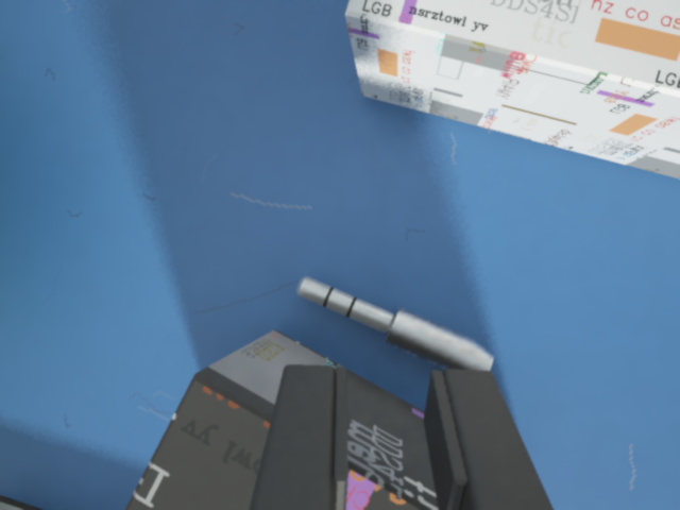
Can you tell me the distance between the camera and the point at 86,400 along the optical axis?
172mm

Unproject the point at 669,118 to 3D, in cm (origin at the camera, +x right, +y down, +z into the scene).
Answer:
(7.0, -2.9, 11.3)

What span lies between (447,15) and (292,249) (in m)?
0.083

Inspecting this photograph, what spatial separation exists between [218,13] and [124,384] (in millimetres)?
123

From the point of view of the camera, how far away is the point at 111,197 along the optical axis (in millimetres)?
172

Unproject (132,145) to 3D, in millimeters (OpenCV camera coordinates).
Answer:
(-67, -36, 171)

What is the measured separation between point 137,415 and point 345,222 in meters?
0.091

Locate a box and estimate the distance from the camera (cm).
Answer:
[236, 428], 9.7 cm

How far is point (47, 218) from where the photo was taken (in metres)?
0.174

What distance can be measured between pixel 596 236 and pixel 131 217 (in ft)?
0.472

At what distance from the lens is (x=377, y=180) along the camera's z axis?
0.162 metres

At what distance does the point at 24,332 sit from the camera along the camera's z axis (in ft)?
0.573

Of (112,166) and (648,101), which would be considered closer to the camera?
(648,101)

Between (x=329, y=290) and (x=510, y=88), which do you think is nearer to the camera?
(x=510, y=88)

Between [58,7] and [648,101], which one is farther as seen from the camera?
[58,7]

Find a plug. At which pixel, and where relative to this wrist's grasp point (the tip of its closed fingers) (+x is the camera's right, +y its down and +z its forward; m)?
(404, 329), offset (0.010, -0.003, 0.057)

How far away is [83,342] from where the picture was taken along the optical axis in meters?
0.172

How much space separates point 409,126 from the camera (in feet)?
0.530

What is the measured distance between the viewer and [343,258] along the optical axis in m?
0.163
